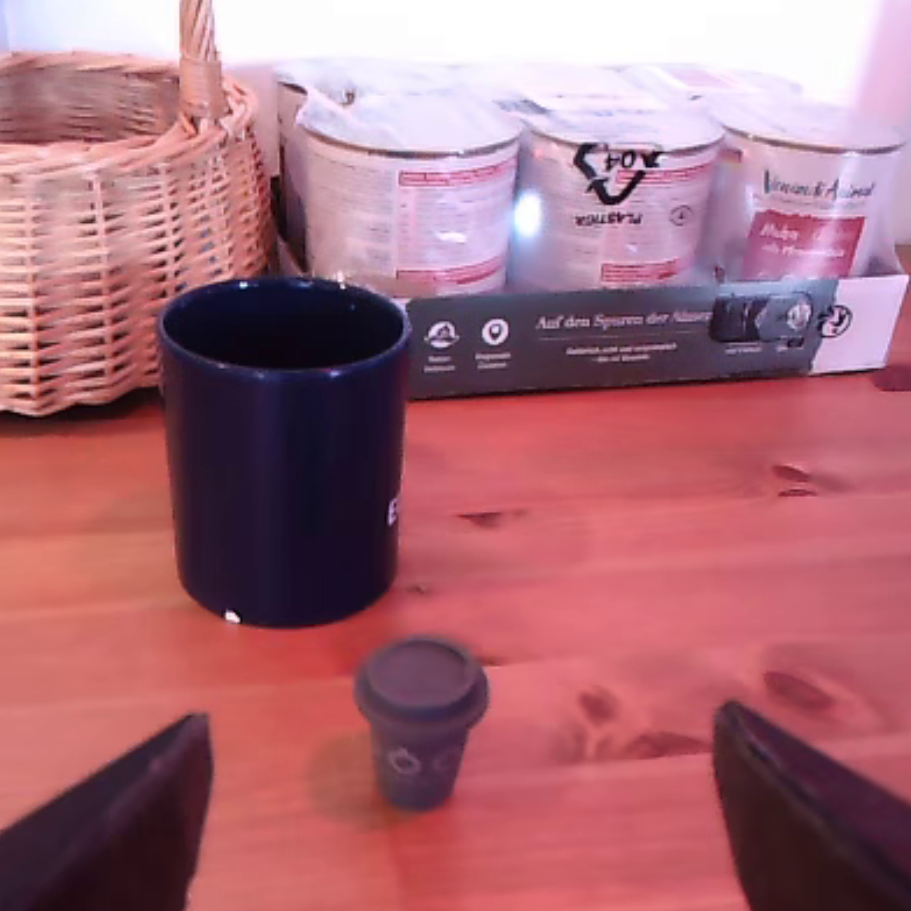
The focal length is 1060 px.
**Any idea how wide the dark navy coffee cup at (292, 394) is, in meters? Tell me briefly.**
Looks like 0.076 metres.

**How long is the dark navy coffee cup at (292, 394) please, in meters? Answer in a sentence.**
I make the dark navy coffee cup at (292, 394) about 0.124 metres.

